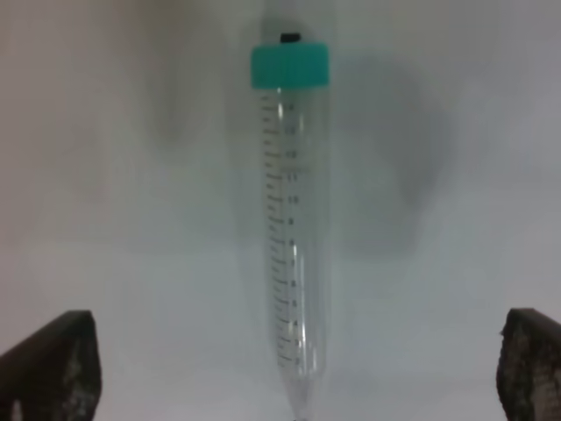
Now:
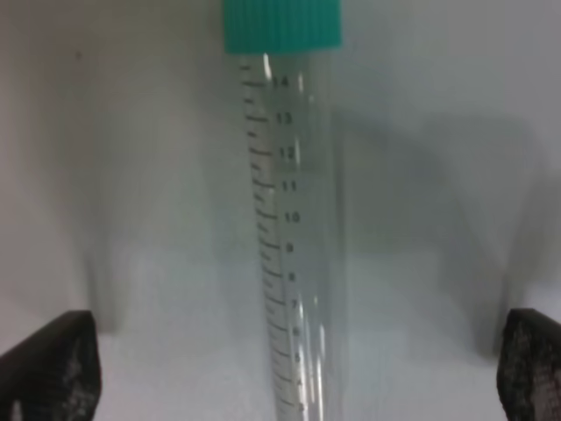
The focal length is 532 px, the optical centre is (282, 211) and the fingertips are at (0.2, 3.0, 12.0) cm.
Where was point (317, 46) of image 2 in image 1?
[314, 84]
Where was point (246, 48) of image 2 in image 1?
[266, 84]
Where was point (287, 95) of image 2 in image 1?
[293, 116]
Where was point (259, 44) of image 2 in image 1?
[274, 80]
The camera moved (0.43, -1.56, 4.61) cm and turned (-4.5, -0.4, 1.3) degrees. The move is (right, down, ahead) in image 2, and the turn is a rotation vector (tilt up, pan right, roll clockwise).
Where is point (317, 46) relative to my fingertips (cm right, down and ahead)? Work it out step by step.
In image 1: (314, 84)
Lens distortion: small
With the camera's turn undone = (314, 84) rotated by (4.5, 0.4, -1.3) degrees = (315, 38)
Parallax in y = 38 - 46 = -8 px, too small to triangulate
Estimated depth ≈ 10.4 cm
Right of the camera = (x - centre x) × depth / focal length = (317 - 282) × 10.4 / 532 = 0.7 cm
Down from the camera = (y - centre y) × depth / focal length = (46 - 211) × 10.4 / 532 = -3.2 cm
From the fingertips = (right, down, depth) - fingertips = (0.7, -3.2, 10.4) - (0.2, 3.0, 12.0) = (0.5, -6.2, -1.6) cm
Between the fingers? no
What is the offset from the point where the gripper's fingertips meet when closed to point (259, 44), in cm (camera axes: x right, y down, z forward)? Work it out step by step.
In image 1: (274, 80)
Lens distortion: small, but the point shifts too little to triangulate reliably
Estimated depth ≈ 10.3 cm
Right of the camera = (x - centre x) × depth / focal length = (259 - 282) × 10.3 / 532 = -0.4 cm
Down from the camera = (y - centre y) × depth / focal length = (44 - 211) × 10.3 / 532 = -3.2 cm
From the fingertips = (right, down, depth) - fingertips = (-0.4, -3.2, 10.3) - (0.2, 3.0, 12.0) = (-0.6, -6.2, -1.7) cm
Between the fingers? no
